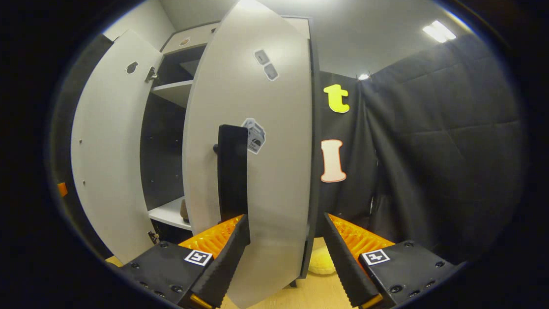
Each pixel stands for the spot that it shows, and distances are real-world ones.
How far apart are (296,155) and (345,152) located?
0.850 metres

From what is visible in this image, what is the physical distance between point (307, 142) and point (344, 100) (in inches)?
40.64

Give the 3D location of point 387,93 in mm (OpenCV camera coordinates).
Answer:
(796, -492, 827)

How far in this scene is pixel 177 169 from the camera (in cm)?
61.3

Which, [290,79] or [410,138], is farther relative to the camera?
[410,138]

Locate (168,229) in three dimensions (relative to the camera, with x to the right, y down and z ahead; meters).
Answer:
(-0.417, 0.327, 0.437)

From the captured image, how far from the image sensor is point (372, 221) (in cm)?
87.0

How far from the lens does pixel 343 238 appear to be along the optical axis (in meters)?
0.094

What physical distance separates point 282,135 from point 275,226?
0.234 meters

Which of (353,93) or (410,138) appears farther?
(353,93)

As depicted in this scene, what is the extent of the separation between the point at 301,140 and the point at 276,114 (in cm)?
8.3

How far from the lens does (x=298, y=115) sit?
0.337 meters

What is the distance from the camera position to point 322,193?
1.039 m

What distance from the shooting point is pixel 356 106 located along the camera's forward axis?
1.096 meters

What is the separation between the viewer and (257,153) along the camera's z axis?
320 millimetres

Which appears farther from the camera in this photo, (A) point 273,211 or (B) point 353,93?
(B) point 353,93

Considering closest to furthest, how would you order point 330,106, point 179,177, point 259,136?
point 259,136 < point 179,177 < point 330,106

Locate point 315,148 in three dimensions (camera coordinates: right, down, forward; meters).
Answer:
(0.092, -0.015, 0.342)

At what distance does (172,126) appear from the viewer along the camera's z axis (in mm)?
561

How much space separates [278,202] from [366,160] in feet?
3.051

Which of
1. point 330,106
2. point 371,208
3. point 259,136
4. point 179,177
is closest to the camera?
point 259,136

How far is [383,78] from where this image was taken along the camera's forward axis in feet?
2.775

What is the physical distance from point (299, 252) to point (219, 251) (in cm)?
35.0
